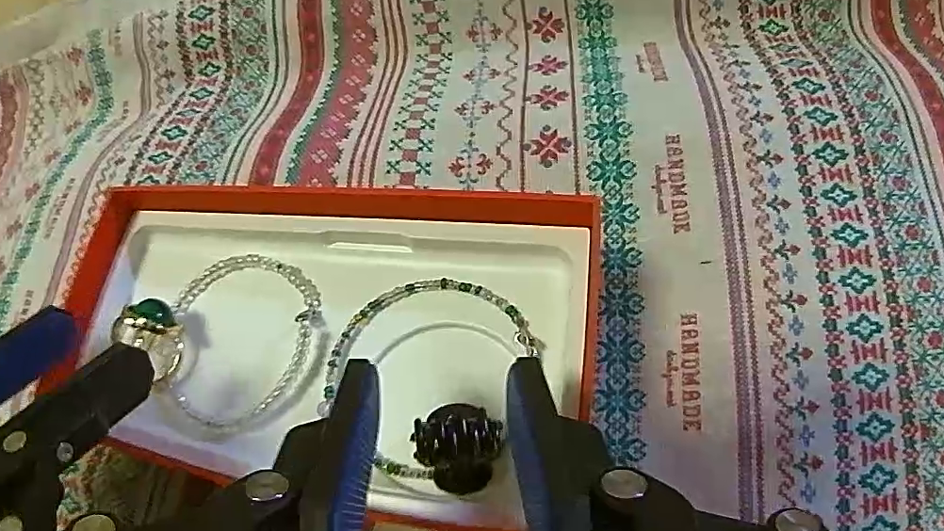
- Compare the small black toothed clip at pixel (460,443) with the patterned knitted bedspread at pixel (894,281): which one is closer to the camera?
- The small black toothed clip.
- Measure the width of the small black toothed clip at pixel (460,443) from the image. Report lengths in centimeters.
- Around 2.2cm.
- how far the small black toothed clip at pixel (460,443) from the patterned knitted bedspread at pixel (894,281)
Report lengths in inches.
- Around 6.6in.
